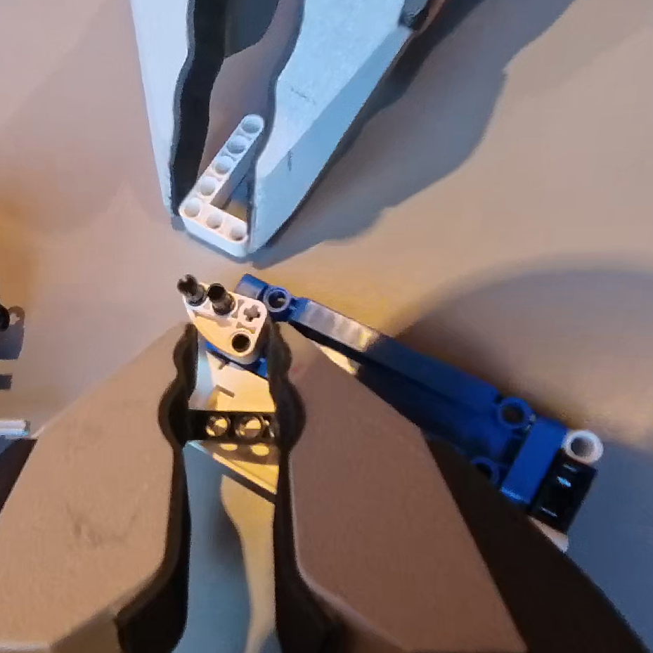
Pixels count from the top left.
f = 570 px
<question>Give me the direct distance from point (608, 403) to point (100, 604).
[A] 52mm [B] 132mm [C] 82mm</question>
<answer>[B] 132mm</answer>
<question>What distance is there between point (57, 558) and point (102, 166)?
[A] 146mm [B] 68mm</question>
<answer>[A] 146mm</answer>
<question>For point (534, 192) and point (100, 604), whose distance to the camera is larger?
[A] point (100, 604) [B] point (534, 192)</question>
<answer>[B] point (534, 192)</answer>
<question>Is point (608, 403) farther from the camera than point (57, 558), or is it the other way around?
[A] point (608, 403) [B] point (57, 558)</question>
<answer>[A] point (608, 403)</answer>
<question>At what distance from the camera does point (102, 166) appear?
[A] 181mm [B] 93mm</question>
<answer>[A] 181mm</answer>
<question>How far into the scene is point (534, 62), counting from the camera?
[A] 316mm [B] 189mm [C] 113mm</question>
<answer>[B] 189mm</answer>
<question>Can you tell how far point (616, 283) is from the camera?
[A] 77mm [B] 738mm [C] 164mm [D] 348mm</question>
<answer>[C] 164mm</answer>
